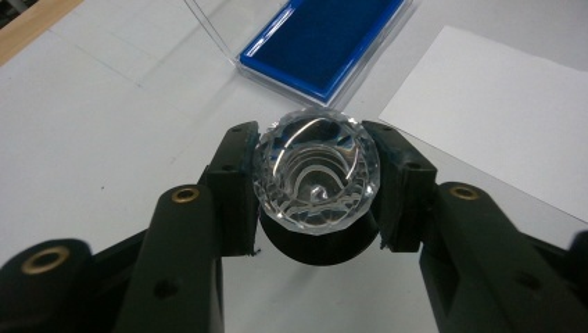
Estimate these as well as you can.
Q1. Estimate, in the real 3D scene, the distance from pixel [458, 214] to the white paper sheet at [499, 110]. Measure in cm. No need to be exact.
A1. 18 cm.

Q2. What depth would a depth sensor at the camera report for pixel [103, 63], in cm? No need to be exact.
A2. 28 cm.

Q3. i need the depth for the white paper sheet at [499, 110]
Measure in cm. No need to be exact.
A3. 20 cm.

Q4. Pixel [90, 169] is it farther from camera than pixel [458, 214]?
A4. Yes.

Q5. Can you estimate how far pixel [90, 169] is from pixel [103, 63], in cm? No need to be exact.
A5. 11 cm.

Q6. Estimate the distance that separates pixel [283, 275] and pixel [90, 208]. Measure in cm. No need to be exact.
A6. 15 cm.

